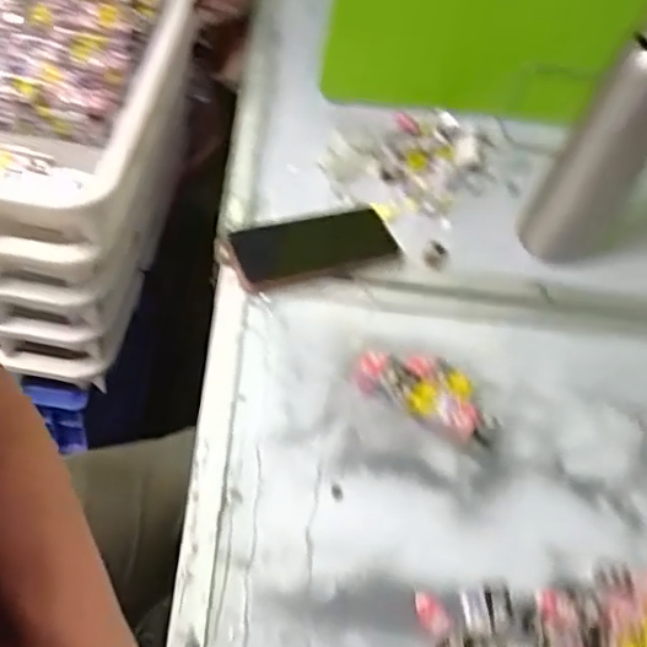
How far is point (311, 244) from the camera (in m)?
0.67
